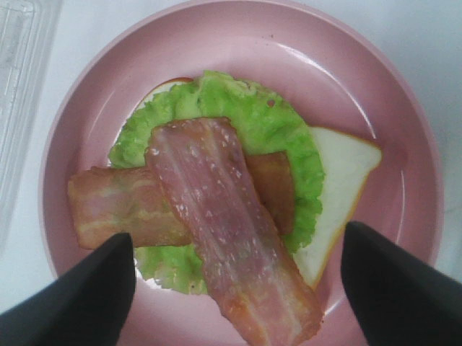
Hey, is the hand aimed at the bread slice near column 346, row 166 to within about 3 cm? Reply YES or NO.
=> NO.
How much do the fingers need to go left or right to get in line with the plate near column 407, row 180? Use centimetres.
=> Right by 8.9 cm.
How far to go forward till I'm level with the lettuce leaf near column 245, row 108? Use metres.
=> 0.077 m.
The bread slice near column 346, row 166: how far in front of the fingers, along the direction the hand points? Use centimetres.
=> 6.5 cm.
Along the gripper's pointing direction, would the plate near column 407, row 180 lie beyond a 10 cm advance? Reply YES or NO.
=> NO.
